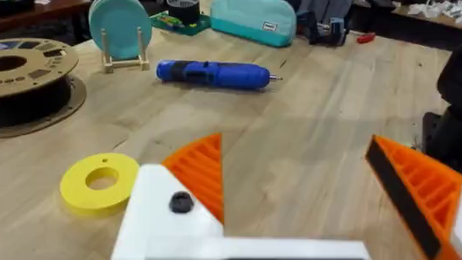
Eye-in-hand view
line length the screwdriver at pixel (214, 74) to the spool at pixel (6, 78) (centimeters): 31
the screwdriver at pixel (214, 74) tip-to-tip length (centimeters): 21
the screwdriver at pixel (214, 74) grip opening (centimeters): 4
